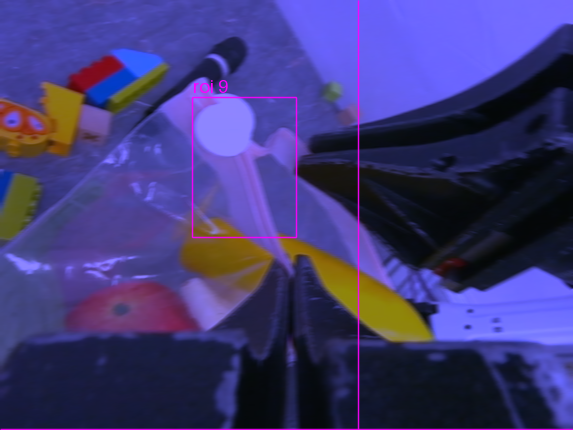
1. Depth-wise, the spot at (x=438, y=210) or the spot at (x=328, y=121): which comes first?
The spot at (x=438, y=210).
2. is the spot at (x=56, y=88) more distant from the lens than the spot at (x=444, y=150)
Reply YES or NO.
YES.
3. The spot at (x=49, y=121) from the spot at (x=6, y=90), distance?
Around 6 cm.
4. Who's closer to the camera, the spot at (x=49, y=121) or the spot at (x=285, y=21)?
The spot at (x=49, y=121).
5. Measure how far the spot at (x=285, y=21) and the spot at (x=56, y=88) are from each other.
Around 45 cm.
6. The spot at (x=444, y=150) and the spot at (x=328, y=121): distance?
Around 57 cm.
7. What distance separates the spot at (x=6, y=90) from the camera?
Around 41 cm.
